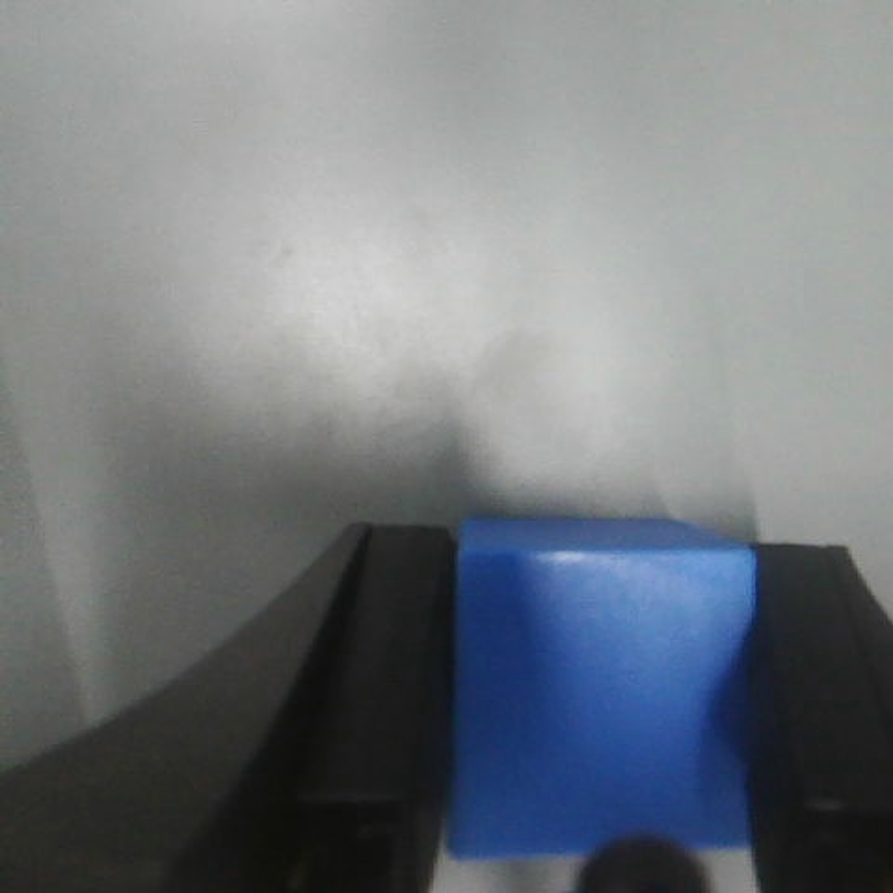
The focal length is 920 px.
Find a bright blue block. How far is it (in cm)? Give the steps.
Location: (601, 631)
Edge pixels: (456, 686), (744, 694)
Size in the image = √((744 - 456)² + (694 - 686)²) = 288 px
Physical size ≈ 3.2 cm
Distance from the camera = focal length · physical size / size in the image = 920 · 3.2 / 288 = 10.2 cm
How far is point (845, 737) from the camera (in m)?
0.081
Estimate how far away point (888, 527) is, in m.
0.156
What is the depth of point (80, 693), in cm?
13.5
